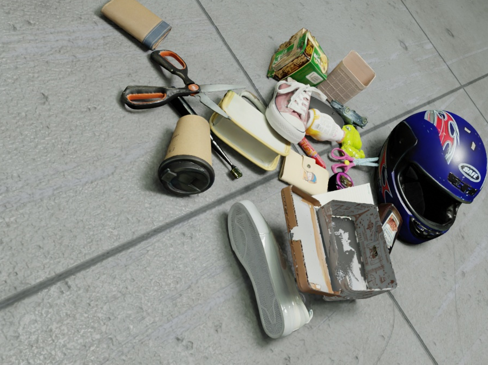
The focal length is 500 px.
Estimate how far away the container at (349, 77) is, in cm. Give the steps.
Edges: (365, 61), (328, 99)
Physical span across the line of sight ≈ 13.3 cm
Apparent span = √((365 − 328)² + (99 − 61)²) = 53 px
Distance from the camera = focal length × physical span ÷ apparent span = 500 × 13.3 ÷ 53 = 125.5 cm
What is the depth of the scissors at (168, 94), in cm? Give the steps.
Edges: (121, 102), (226, 112)
Physical span across the line of sight ≈ 19.3 cm
Apparent span = √((226 − 121)² + (112 − 102)²) = 105 px
Distance from the camera = focal length × physical span ÷ apparent span = 500 × 19.3 ÷ 105 = 91.9 cm
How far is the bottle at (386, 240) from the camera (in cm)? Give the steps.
Edges: (382, 203), (375, 288)
Physical span across the line of sight ≈ 18.2 cm
Apparent span = √((382 − 375)² + (288 − 203)²) = 85 px
Distance from the camera = focal length × physical span ÷ apparent span = 500 × 18.2 ÷ 85 = 107.1 cm
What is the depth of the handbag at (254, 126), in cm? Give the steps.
Edges: (219, 102), (286, 155)
Physical span across the line of sight ≈ 17.6 cm
Apparent span = √((286 − 219)² + (155 − 102)²) = 85 px
Distance from the camera = focal length × physical span ÷ apparent span = 500 × 17.6 ÷ 85 = 103.5 cm
